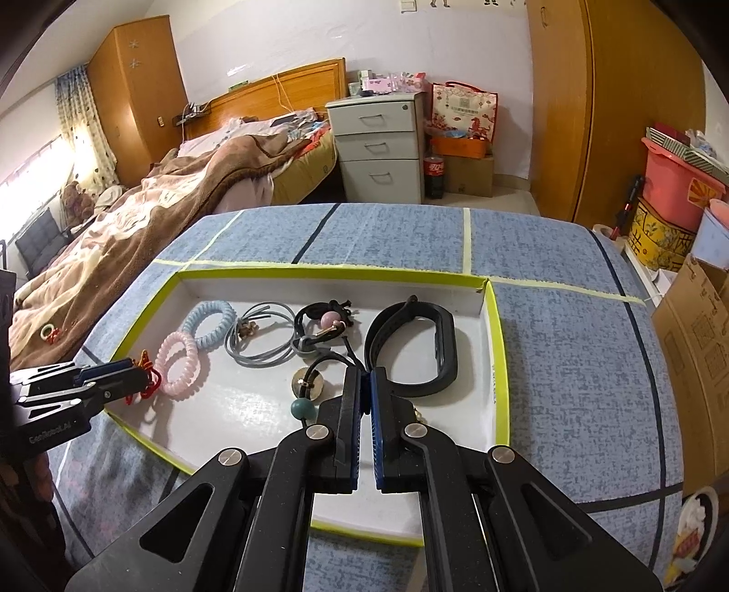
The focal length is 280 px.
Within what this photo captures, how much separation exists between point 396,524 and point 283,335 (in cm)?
14.4

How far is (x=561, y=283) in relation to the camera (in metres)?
0.190

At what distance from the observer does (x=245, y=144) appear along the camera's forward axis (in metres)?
0.872

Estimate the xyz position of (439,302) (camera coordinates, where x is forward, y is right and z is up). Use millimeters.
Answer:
(183, 51, 3)

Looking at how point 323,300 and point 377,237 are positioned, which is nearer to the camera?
point 323,300

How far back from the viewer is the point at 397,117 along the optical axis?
3.205ft

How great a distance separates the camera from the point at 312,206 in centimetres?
34.1

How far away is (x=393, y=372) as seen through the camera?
16.4 cm

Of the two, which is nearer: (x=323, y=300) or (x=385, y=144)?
(x=323, y=300)

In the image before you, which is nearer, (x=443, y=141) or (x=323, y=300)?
(x=323, y=300)

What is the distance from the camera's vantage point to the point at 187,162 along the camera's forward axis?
1.292 meters

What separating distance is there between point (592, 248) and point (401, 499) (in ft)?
0.938

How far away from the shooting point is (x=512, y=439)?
0.122 metres

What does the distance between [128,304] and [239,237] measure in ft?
0.577

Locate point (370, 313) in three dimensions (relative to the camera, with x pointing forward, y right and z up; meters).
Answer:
(0.197, 0.006, -0.005)

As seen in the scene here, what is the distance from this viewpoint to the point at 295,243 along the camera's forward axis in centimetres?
28.2

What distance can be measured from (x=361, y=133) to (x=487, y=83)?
80.1cm

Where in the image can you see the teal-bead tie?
(304,407)
